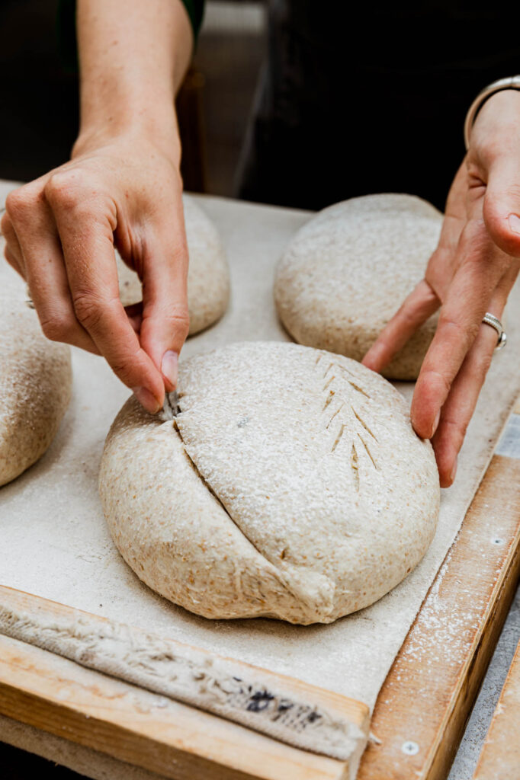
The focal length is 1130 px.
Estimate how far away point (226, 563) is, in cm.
64.8
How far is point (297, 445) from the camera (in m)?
0.677
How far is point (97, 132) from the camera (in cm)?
81.8
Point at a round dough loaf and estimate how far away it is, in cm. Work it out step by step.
Pixel: (271, 487)
Endpoints: (100, 487), (437, 484)
Apparent size = √((437 - 100)² + (487 - 484)²) = 337 px
Real size ≈ 20.0 cm
Distance = focal length · real size / apparent size = 1130 · 20.0 / 337 = 67.1 cm
